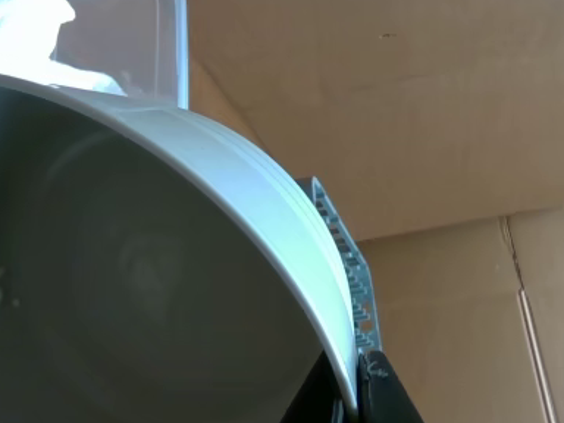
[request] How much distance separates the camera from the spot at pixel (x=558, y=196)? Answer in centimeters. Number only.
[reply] 102.8
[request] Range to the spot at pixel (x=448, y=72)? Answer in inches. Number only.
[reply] 24.7
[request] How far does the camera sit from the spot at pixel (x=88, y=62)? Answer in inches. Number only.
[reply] 11.5
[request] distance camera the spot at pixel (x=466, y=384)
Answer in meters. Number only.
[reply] 1.092
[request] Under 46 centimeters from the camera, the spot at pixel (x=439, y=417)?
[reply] No
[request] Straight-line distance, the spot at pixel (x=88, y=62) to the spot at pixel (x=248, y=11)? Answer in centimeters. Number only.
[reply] 27.9
